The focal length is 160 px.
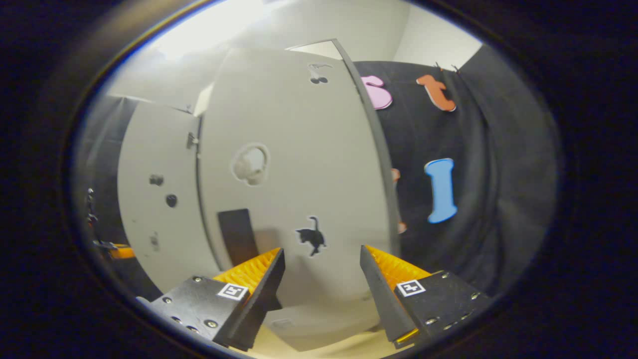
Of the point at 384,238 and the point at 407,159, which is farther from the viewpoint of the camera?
the point at 407,159

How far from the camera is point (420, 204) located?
587 mm

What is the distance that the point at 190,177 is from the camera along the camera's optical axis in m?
0.344

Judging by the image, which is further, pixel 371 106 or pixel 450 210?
pixel 450 210

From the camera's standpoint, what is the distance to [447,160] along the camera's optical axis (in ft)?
1.796

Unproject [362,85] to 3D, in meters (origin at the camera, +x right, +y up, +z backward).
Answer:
(0.089, 0.234, -0.269)

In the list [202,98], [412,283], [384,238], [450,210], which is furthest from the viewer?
[450,210]

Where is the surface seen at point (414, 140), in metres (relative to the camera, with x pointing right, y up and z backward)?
(0.410, 0.210, -0.578)

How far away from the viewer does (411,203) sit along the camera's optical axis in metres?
0.596

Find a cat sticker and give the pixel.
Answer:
(311, 237)

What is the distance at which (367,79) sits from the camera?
609mm

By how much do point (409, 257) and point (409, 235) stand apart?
134 mm

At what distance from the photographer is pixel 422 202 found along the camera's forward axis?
0.585 m

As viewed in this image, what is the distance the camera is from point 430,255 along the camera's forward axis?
0.572 metres

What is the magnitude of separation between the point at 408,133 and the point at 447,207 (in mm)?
420

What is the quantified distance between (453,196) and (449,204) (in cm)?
4.7

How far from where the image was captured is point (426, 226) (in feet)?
1.908

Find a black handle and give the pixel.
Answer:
[238,234]

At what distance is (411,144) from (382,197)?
482 mm
